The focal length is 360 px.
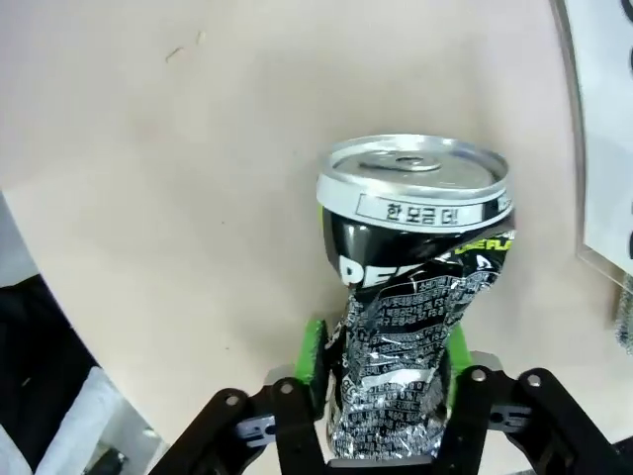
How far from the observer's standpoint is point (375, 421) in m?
0.11

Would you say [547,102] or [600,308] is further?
[600,308]

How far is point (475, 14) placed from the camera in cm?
9.5

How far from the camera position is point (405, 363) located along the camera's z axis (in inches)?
4.16

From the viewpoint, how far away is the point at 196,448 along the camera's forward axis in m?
0.08

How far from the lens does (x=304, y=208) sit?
0.14m

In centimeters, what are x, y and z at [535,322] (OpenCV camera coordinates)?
(10.5, 3.8, 14.7)

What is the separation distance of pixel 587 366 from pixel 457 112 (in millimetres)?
163

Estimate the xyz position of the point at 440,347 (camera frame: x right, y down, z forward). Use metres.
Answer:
(0.039, 0.033, 0.105)

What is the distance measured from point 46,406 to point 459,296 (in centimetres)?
60.9

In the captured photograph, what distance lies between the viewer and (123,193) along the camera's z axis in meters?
0.15

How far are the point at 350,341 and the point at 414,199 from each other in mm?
48

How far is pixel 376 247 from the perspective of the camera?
88 mm

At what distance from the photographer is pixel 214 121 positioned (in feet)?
0.42

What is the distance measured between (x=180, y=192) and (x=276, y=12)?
8.4 centimetres

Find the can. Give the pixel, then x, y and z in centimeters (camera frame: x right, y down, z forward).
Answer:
[415, 248], at (2.5, 0.1, 8.6)

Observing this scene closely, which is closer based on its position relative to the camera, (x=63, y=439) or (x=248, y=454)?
(x=248, y=454)

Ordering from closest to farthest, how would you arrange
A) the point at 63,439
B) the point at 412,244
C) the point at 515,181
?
the point at 412,244
the point at 515,181
the point at 63,439
